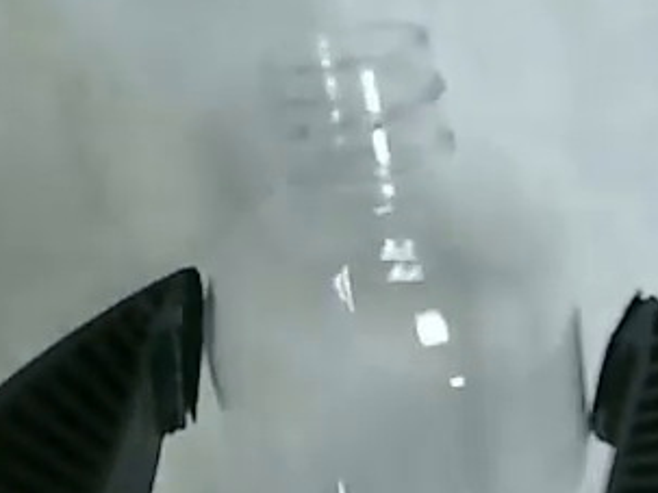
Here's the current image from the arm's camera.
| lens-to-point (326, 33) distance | 0.14 m |
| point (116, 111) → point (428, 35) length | 0.05 m |
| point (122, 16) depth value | 0.14 m |
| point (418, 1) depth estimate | 0.14 m |
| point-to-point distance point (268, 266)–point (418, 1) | 0.04 m |
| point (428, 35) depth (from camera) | 0.14 m |
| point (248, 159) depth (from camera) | 0.14 m |
